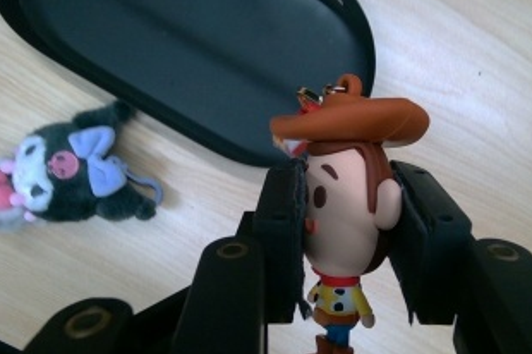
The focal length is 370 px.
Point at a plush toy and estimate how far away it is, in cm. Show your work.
Location: (64, 183)
Endpoints: (51, 124), (58, 220)
Apparent size = sqrt((58 - 51)**2 + (220 - 124)**2) = 96 px
True size ~ 6.8 cm
Depth = focal length * true size / apparent size = 370 * 6.8 / 96 = 26.2 cm
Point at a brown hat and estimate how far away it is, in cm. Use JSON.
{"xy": [354, 117], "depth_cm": 9.0}
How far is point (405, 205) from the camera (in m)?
0.09
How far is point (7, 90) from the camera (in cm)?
29.3
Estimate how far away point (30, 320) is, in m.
0.31
